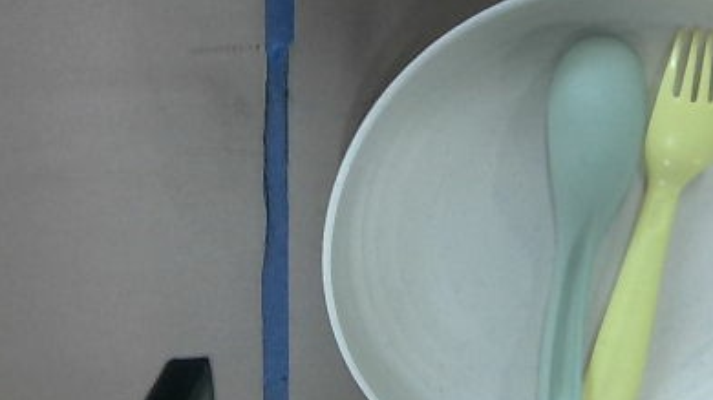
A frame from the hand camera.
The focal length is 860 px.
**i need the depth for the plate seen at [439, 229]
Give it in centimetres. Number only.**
32.4

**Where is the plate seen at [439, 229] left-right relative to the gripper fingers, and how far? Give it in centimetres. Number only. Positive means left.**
+0.3

